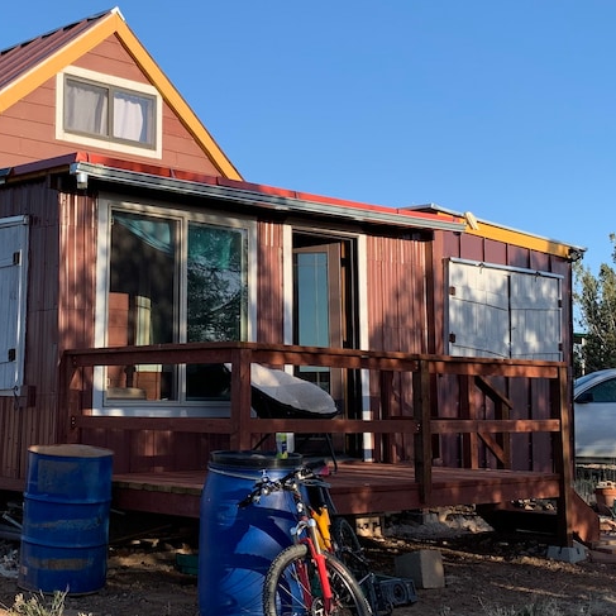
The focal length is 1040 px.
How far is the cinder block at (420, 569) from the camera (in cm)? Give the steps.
Endpoints: (394, 569), (444, 569)
True span ≈ 34.6 cm
Apparent span = 444 − 394 = 50 px
Distance = focal length × true span ÷ apparent span = 1040 × 34.6 ÷ 50 = 719.7 cm
